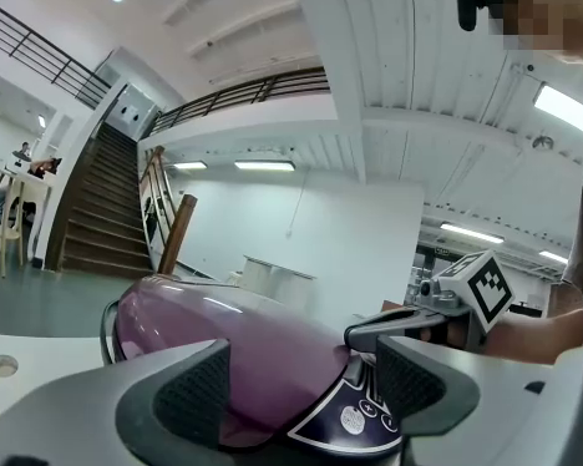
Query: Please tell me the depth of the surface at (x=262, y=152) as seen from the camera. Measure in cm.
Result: About 326.4 cm
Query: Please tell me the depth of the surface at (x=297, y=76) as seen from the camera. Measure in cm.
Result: About 251.1 cm
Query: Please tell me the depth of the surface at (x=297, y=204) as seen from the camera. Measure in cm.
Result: About 319.7 cm
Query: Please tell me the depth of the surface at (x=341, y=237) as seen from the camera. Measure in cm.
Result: About 275.4 cm
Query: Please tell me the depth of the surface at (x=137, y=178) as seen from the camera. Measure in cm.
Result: About 329.3 cm
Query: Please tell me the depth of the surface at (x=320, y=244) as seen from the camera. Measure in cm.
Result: About 285.0 cm
